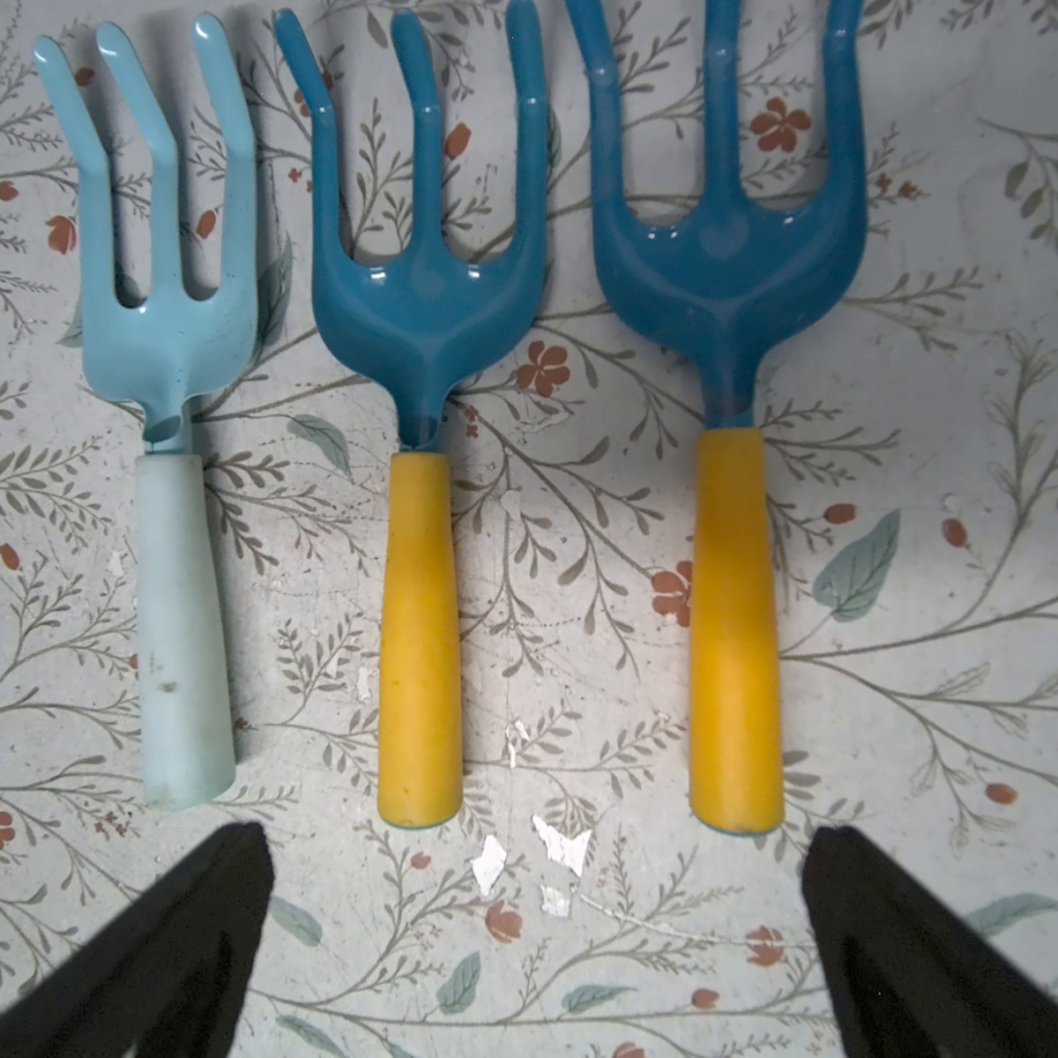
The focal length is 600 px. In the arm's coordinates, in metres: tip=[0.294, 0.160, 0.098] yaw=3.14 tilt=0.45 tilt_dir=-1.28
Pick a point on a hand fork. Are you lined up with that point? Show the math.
Hand fork: at (166, 350)
Going straight down, the gripper lands at: (591, 681)
Gap right in the image ≈ -0.137 m
Gap up in the image ≈ 0.098 m
Image right, in the arm's axes = (cos(yaw), sin(yaw)) = (cos(3.14), sin(3.14)) = (-1.000, 0.002)
Image up, in the arm's axes = (-sin(yaw), cos(yaw)) = (-0.002, -1.000)
Move = gap right × image right + gap up × image up = -0.137 × (-1.000, 0.002) + 0.098 × (-0.002, -1.000) = (0.137, -0.098) m
Goal = tip + move = (0.294, 0.160) + (0.137, -0.098) = (0.431, 0.062) m
Length of the move = √(0.137² + (-0.098)²) = 0.168 m
Lined up (within 0.02 m)? 0.168 ≥ 0.02, so no
